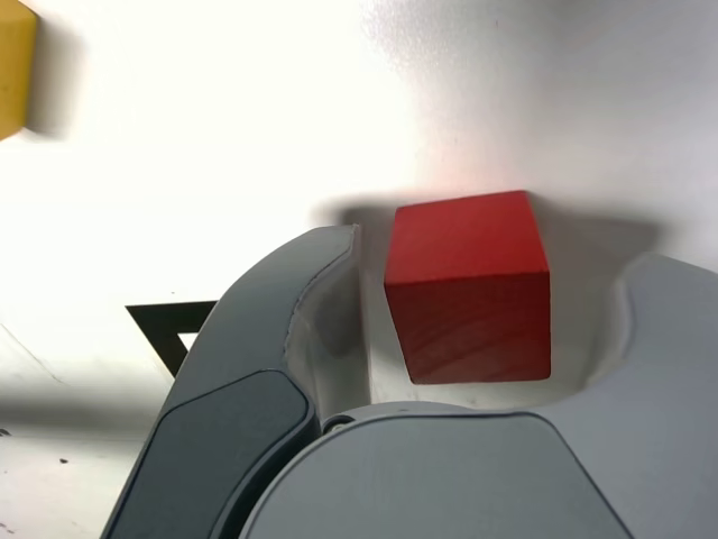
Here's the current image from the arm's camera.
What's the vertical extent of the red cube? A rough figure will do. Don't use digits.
Forty-three millimetres
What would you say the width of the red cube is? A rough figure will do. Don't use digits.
Thirty-eight millimetres
